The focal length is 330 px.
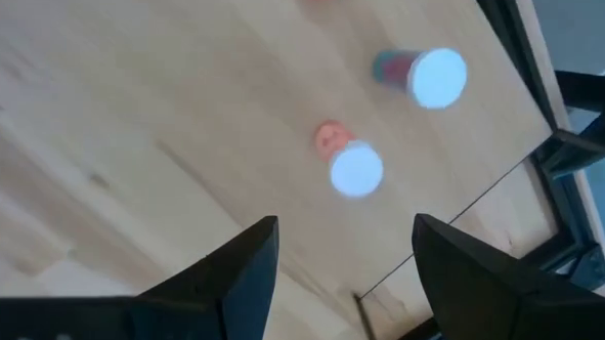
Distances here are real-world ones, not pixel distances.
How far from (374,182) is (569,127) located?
0.23m

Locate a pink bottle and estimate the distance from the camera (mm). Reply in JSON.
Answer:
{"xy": [355, 170], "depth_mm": 160}

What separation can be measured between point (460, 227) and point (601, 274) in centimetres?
19.8

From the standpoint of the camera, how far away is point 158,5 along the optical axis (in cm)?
17.4

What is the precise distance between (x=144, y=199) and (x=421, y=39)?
22.8cm

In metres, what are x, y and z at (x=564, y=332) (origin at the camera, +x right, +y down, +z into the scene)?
(0.039, 0.024, 0.047)

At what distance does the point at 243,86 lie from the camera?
19.6 centimetres

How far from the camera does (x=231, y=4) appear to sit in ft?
0.59

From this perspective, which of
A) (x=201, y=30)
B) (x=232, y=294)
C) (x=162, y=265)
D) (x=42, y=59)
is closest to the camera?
(x=232, y=294)

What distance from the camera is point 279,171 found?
0.724ft

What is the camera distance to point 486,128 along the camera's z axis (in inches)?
9.10

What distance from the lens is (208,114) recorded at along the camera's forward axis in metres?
0.20

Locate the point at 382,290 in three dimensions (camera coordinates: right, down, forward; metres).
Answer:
(0.082, 0.124, 0.339)

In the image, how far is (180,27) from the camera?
7.08 inches

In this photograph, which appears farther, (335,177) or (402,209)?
(402,209)

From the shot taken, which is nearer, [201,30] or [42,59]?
[201,30]

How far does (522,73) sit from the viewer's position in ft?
0.81

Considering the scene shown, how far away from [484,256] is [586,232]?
1.202ft
